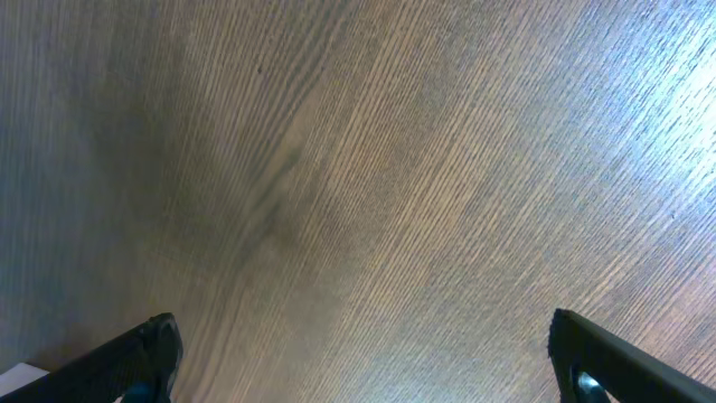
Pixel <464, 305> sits 21.5 cm from the camera.
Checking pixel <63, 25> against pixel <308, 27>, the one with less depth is pixel <308, 27>.
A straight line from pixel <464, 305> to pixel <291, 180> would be 12.7 cm long.
